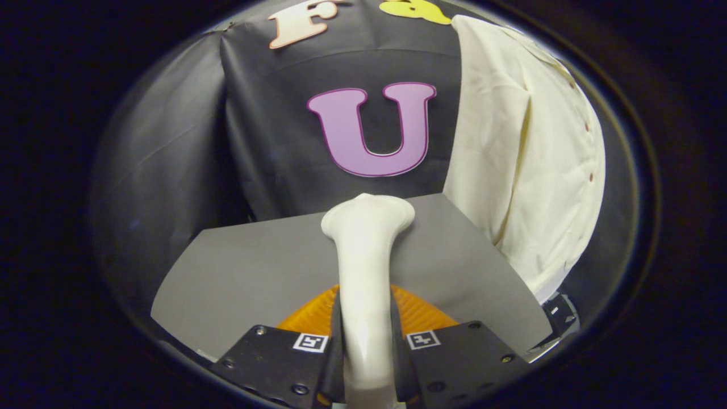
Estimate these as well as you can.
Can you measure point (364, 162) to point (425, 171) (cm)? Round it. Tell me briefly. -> The real-world distance between point (364, 162) and point (425, 171) is approximately 18 cm.
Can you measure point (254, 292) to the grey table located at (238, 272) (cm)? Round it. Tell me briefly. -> The real-world distance between point (254, 292) and the grey table located at (238, 272) is approximately 5 cm.
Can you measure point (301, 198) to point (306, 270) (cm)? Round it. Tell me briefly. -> The real-world distance between point (301, 198) and point (306, 270) is approximately 39 cm.
